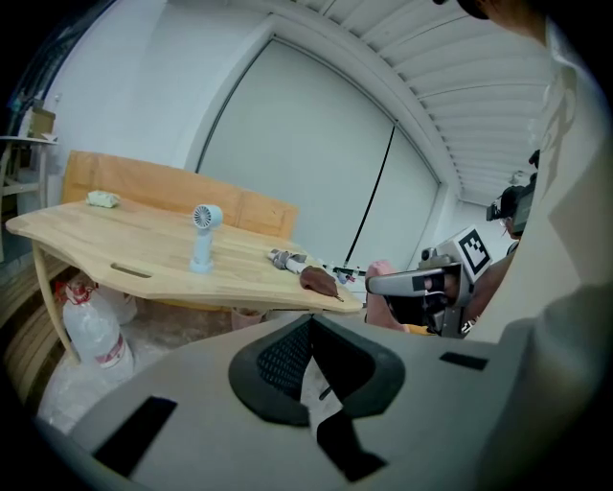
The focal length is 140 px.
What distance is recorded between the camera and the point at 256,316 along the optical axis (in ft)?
2.915

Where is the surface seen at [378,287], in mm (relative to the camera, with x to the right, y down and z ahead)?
(94, 56, 177)

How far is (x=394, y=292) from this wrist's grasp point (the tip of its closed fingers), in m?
0.119

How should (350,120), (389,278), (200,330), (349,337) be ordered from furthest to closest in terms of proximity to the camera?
(350,120) > (200,330) > (389,278) > (349,337)

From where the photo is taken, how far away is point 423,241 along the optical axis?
7.898 feet

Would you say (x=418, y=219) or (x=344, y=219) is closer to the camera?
(x=344, y=219)

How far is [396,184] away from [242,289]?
2.194 metres

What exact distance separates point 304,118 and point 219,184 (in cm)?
98.3

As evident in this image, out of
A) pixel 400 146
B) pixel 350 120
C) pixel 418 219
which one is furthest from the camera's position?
pixel 418 219

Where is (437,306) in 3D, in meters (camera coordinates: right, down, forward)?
(0.196, 0.093, 0.167)

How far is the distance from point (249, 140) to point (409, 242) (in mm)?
2781

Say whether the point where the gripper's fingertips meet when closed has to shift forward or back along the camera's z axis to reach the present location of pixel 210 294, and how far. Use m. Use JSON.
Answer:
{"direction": "forward", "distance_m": 0.173}

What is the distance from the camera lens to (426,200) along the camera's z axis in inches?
86.67

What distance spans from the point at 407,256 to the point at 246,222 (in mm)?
2763

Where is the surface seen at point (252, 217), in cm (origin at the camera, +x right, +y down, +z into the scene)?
(-39.3, -19.8, 97.0)

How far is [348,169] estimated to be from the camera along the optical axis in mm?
1408

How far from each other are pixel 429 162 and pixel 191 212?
3.337 meters

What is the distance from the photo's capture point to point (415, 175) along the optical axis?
6.136 ft

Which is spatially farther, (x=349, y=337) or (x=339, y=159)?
(x=339, y=159)

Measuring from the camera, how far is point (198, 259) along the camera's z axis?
330 mm

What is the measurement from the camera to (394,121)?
1.383m

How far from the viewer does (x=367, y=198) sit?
5.307 ft

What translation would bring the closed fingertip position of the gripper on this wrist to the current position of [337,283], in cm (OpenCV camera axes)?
(11.7, 11.0, 48.9)

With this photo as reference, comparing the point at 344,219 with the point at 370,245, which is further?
the point at 370,245

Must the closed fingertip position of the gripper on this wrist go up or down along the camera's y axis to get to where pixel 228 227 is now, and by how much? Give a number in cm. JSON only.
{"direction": "up", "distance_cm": 16.4}

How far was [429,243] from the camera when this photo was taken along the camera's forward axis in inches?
91.46

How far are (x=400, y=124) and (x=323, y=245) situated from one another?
6.526 feet
